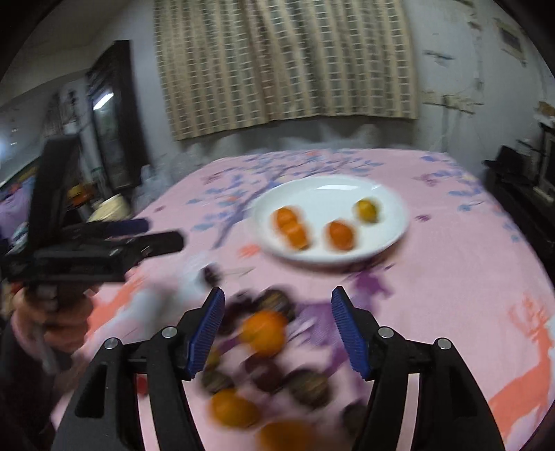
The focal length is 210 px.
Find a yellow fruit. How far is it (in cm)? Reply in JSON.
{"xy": [367, 212], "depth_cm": 29.0}
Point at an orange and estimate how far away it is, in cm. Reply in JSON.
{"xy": [263, 331], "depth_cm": 17.2}
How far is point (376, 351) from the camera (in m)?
0.066
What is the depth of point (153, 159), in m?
1.413
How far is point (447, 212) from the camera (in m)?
0.295
